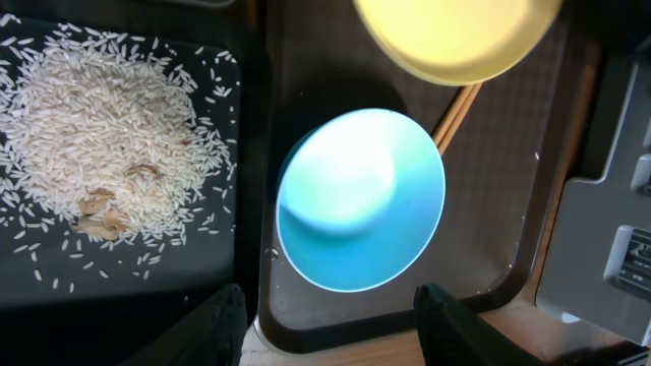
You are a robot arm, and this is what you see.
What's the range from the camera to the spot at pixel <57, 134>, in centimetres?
17.2 centimetres.
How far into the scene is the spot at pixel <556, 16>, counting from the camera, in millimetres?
295 millimetres.
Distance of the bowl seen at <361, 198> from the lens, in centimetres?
25.5 centimetres.
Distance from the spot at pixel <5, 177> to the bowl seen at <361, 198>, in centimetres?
21.2 centimetres.
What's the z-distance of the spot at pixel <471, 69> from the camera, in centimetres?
24.9 centimetres.
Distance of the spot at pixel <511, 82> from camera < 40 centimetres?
Yes.
